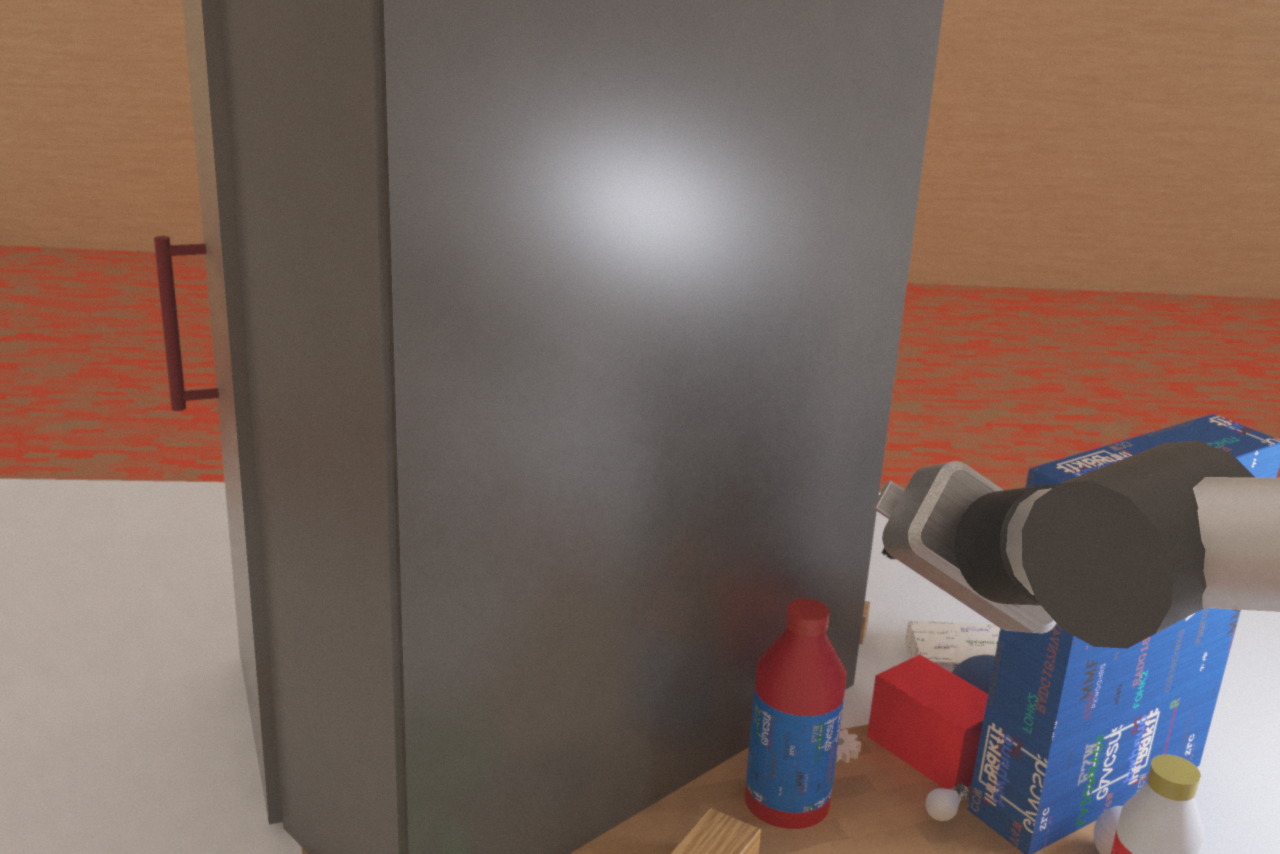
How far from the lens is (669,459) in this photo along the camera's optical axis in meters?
0.871

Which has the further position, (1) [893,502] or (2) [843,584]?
(2) [843,584]

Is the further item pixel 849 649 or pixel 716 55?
pixel 849 649

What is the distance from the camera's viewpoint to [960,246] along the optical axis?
4.476 meters

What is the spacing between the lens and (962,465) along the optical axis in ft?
2.269

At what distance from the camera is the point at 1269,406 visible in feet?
11.774

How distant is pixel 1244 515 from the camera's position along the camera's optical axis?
0.528 meters

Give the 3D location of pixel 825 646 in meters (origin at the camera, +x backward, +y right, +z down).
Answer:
(-0.934, 0.133, 0.157)

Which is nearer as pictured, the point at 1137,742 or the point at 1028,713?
the point at 1028,713

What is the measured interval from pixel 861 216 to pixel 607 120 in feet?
0.871

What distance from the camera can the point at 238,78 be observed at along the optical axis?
725 millimetres

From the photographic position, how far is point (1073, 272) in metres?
4.518

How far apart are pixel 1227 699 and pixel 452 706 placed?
28.67 inches

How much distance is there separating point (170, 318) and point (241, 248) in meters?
0.233

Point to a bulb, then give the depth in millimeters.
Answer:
[945,802], 974 millimeters

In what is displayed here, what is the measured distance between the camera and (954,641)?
46.10 inches

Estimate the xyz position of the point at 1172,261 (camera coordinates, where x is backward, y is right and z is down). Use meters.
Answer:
(-4.506, 1.837, -0.571)

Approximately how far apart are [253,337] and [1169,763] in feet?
2.082
